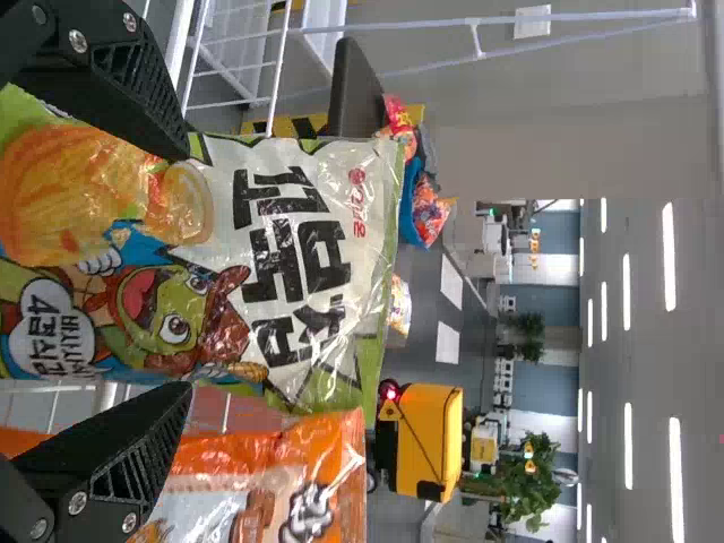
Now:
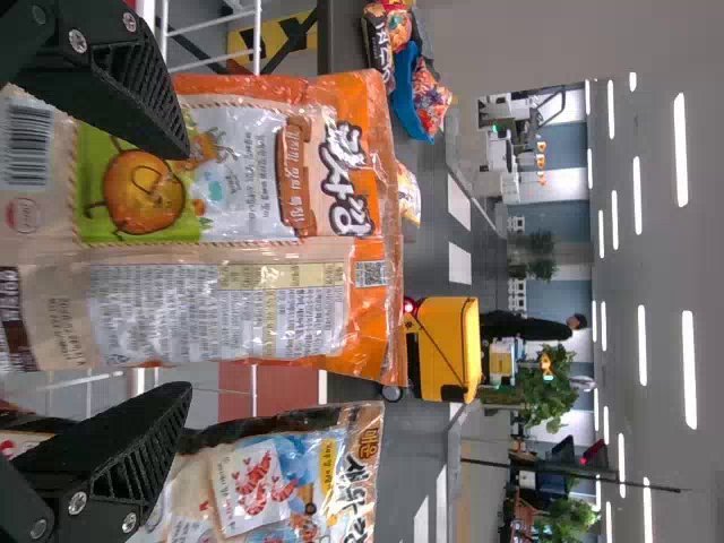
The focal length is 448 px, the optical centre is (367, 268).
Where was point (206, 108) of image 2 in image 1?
hidden
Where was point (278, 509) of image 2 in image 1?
out of view
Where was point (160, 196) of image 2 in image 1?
out of view
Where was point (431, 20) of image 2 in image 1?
[437, 138]
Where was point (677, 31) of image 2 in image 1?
[666, 169]
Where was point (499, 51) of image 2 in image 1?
[499, 167]
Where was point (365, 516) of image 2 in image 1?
out of view
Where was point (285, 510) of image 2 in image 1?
out of view
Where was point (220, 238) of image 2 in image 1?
out of view
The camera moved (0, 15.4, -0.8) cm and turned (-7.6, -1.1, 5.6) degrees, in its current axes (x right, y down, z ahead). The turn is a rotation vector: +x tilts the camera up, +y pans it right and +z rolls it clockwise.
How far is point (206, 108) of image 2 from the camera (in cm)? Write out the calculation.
Match in image 1: hidden, so can't triangulate
Depth by eye ≈ 20.2 cm
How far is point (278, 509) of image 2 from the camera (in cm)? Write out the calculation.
Match in image 1: out of view, so can't triangulate
Depth by eye ≈ 20.5 cm
